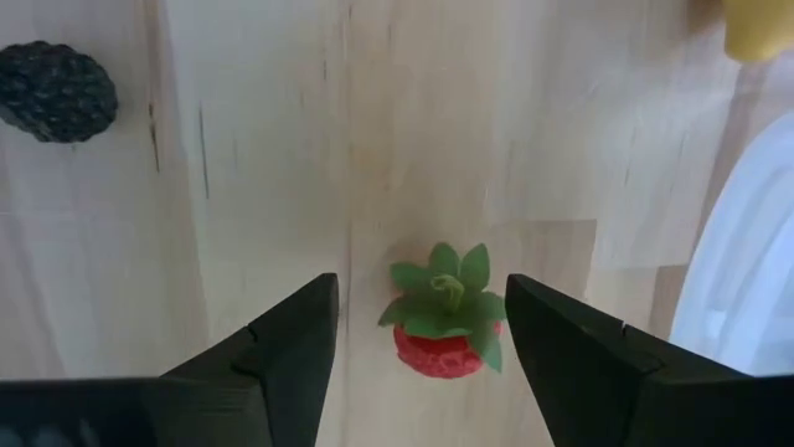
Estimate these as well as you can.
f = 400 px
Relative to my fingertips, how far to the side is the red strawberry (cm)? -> right by 0.3
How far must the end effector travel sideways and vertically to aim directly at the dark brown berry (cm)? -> left by 8.5, up by 5.2
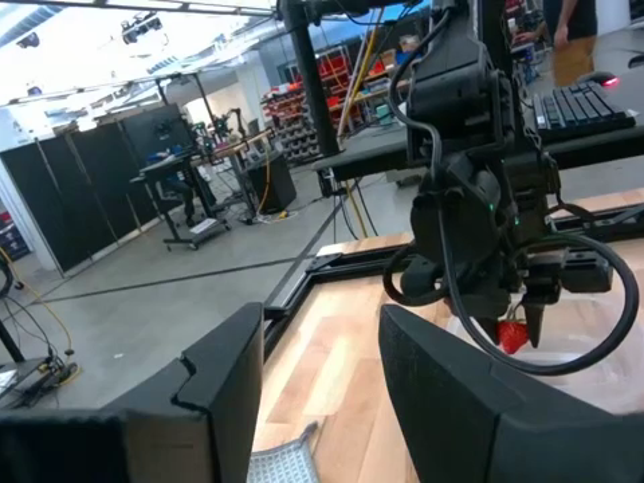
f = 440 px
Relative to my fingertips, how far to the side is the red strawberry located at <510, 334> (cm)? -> right by 19.2
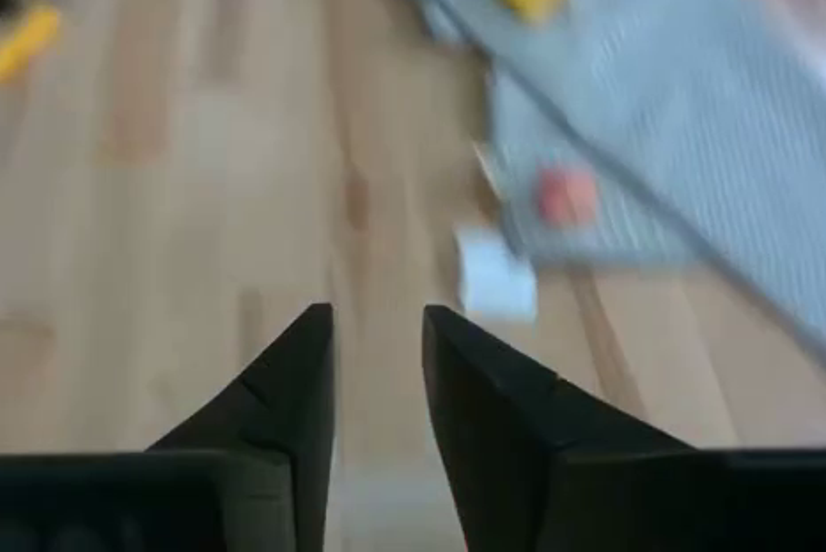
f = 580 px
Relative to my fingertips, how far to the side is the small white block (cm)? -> right by 6.9
